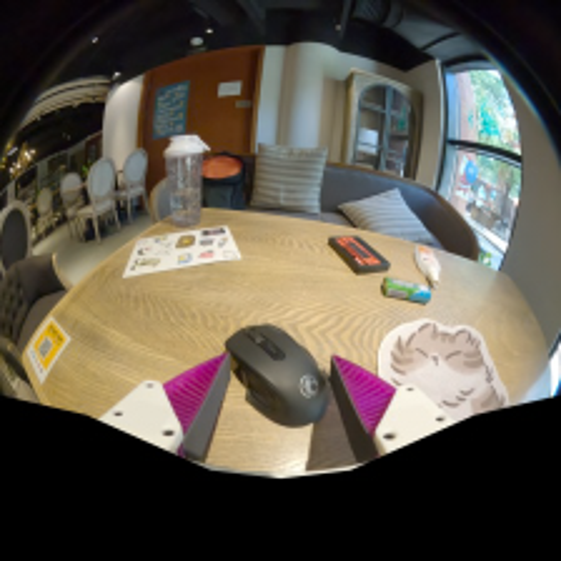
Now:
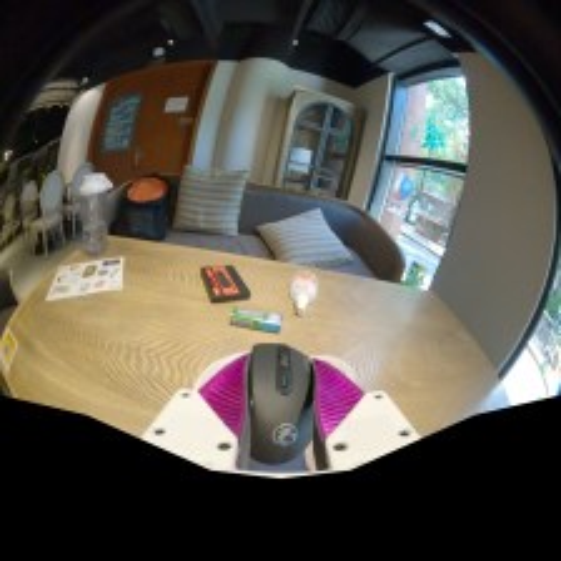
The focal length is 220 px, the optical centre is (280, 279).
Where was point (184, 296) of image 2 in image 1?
[323, 266]
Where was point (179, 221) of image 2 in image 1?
[257, 199]
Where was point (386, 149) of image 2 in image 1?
[448, 132]
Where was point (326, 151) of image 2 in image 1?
[390, 133]
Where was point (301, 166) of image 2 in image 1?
[368, 147]
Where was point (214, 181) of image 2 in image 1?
[292, 158]
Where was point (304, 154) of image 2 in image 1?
[370, 134]
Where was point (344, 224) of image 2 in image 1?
[421, 205]
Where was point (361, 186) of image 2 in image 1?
[429, 168]
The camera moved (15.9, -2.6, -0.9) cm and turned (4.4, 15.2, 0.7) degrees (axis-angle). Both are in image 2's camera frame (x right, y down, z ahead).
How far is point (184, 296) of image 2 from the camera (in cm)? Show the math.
Same point in image 1: (323, 266)
Lens distortion: too large to triangulate
Estimated depth ≈ 39.3 cm
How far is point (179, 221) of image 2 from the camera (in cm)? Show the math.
Same point in image 1: (257, 199)
Lens distortion: too large to triangulate
Estimated depth ≈ 123.5 cm
